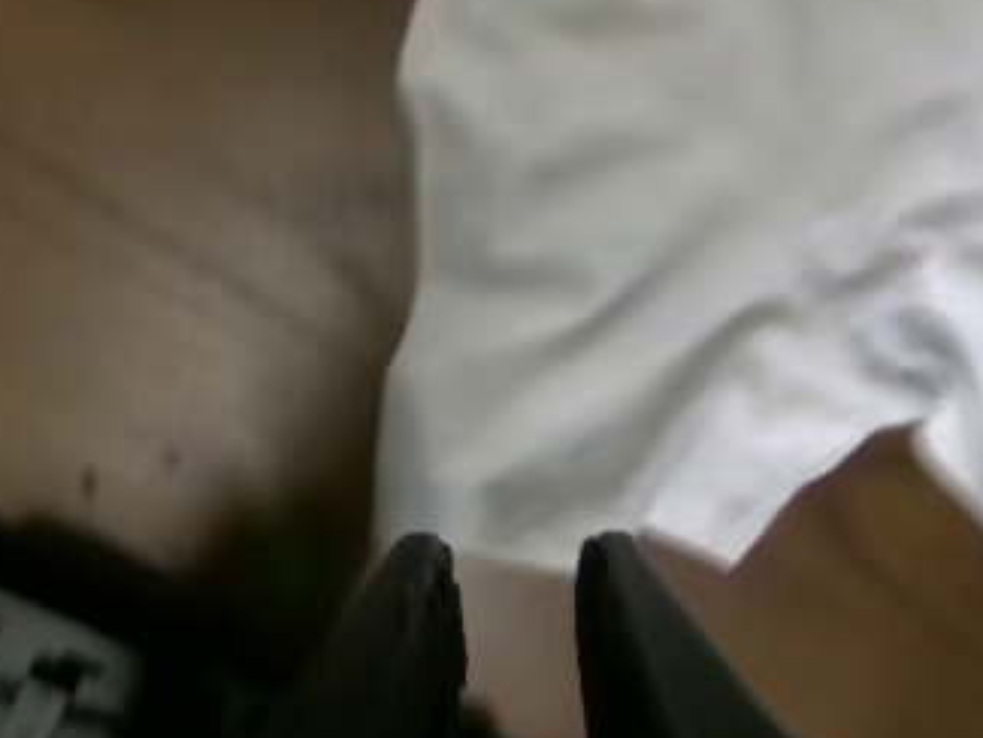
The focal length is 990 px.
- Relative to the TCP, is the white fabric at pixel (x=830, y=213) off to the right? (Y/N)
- Y
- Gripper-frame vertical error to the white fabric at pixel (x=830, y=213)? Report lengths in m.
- Down 0.067 metres
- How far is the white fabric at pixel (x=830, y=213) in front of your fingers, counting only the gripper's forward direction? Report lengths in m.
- Approximately 0.231 metres
